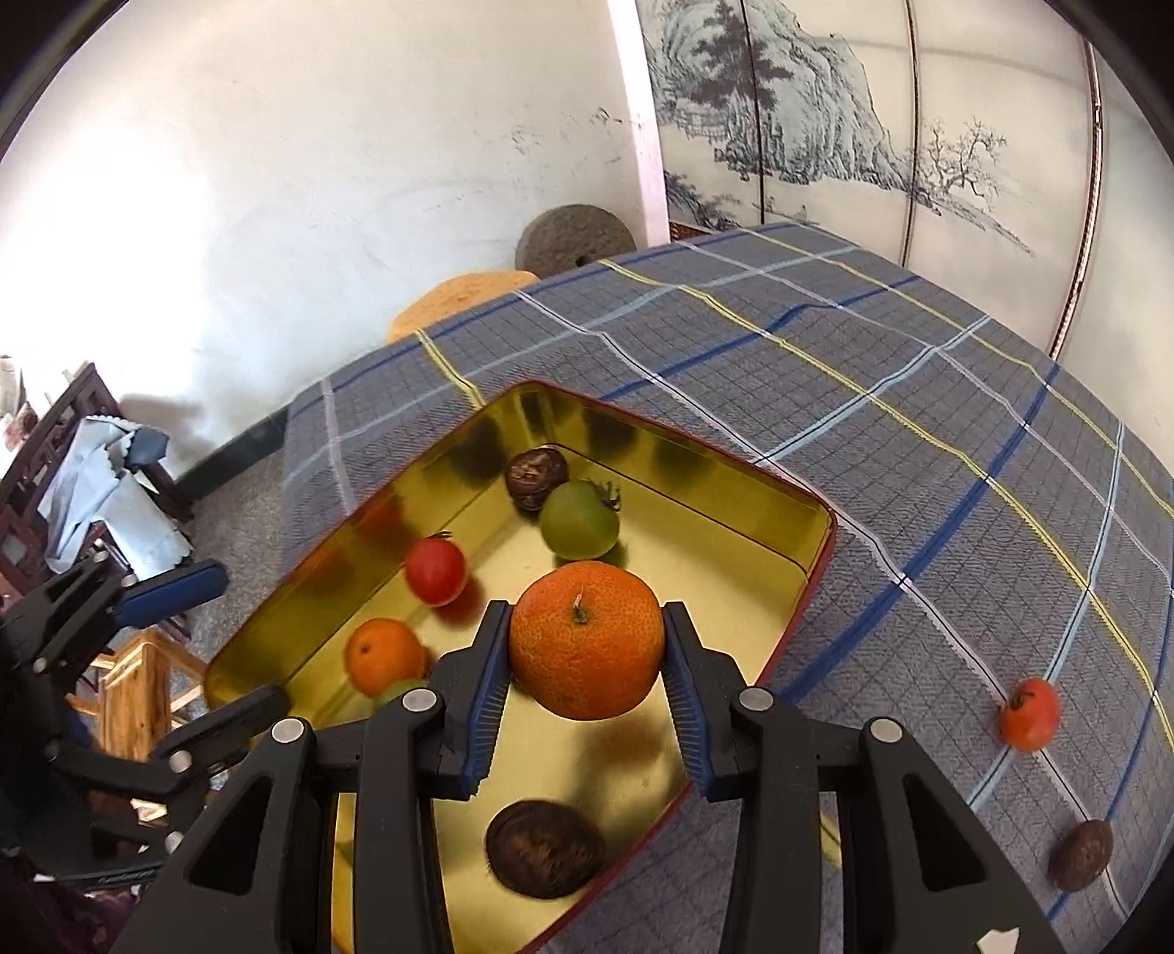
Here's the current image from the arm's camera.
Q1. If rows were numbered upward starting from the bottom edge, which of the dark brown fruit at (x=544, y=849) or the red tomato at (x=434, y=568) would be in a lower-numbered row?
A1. The dark brown fruit.

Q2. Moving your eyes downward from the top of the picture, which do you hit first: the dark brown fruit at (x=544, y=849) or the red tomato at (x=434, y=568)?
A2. The red tomato.

